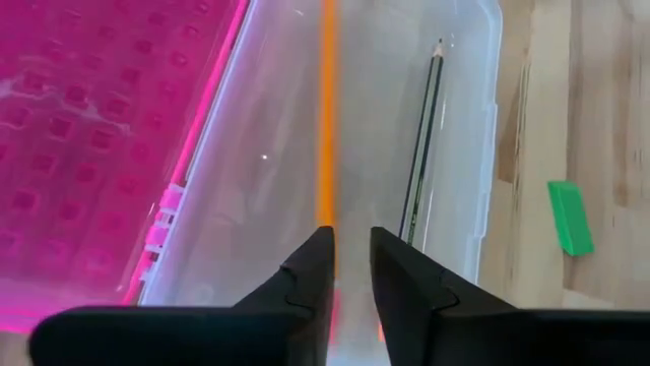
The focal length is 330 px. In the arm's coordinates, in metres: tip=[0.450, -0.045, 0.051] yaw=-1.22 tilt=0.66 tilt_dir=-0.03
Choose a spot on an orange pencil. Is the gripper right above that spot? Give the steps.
Orange pencil: at (327, 122)
Going straight down, the gripper lands at: (315, 254)
Offset right in the picture: about 0.005 m
Offset up in the picture: about 0.073 m
Picture right, in the arm's axes = (cos(yaw), sin(yaw)) = (cos(-1.22), sin(-1.22)) = (0.344, -0.939)
Picture up, in the arm's axes = (-sin(yaw), cos(yaw)) = (0.939, 0.344)
Move = offset right * picture right + offset up * picture up = 0.005 * (0.344, -0.939) + 0.073 * (0.939, 0.344) = (0.070, 0.020) m
New position = tip + move = (0.450, -0.045) + (0.070, 0.020) = (0.520, -0.025) m
Length of the move = sqrt(0.070^2 + 0.020^2) = 0.073 m
Lined up (within 0.02 m)? 0.073 >= 0.02, so no
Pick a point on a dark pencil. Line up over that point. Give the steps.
Dark pencil: at (421, 153)
Going straight down, the gripper lands at: (315, 254)
Offset right in the picture: about 0.063 m
Offset up in the picture: about 0.060 m
Picture right, in the arm's axes = (cos(yaw), sin(yaw)) = (cos(-1.22), sin(-1.22)) = (0.344, -0.939)
Picture up, in the arm's axes = (-sin(yaw), cos(yaw)) = (0.939, 0.344)
Move = offset right * picture right + offset up * picture up = 0.063 * (0.344, -0.939) + 0.060 * (0.939, 0.344) = (0.078, -0.039) m
New position = tip + move = (0.450, -0.045) + (0.078, -0.039) = (0.528, -0.084) m
Length of the move = sqrt(0.078^2 + (-0.039)^2) = 0.087 m
Lined up before moving (within 0.02 m)? 0.087 >= 0.02, so no
